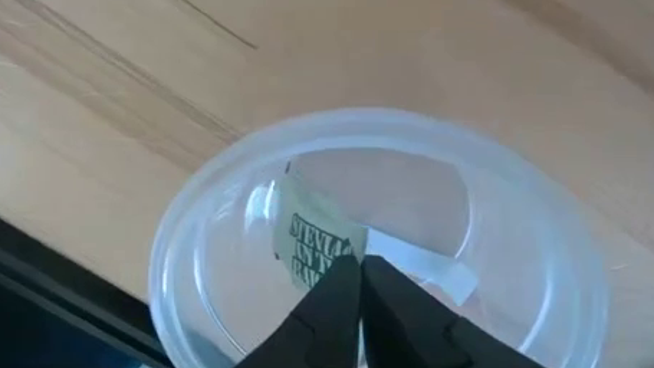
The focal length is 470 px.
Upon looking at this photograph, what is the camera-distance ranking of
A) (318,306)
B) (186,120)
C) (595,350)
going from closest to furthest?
1. (318,306)
2. (186,120)
3. (595,350)

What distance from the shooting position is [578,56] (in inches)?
5.01

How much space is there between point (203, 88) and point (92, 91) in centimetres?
3.8

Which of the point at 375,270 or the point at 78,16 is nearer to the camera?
the point at 375,270

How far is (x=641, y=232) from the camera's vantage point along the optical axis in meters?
0.15

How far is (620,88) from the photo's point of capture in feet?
0.43

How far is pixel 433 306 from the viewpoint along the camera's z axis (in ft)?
0.24

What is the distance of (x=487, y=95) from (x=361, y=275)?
0.247 feet

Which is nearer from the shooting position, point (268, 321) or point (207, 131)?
point (207, 131)

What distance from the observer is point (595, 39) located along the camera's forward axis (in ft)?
0.41

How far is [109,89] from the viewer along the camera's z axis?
5.89 inches

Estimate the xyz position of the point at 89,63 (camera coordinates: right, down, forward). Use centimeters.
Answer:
(-7.5, -3.8, 14.6)

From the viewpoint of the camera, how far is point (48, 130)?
0.16 m

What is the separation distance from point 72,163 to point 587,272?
0.18 meters

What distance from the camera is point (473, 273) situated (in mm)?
162

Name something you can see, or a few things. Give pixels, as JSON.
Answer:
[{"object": "packet", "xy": [318, 246]}, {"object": "clear round bin", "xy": [545, 242]}]

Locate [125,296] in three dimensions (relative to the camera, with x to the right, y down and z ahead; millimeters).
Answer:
(-84, 47, 192)

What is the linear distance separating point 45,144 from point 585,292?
0.20 meters
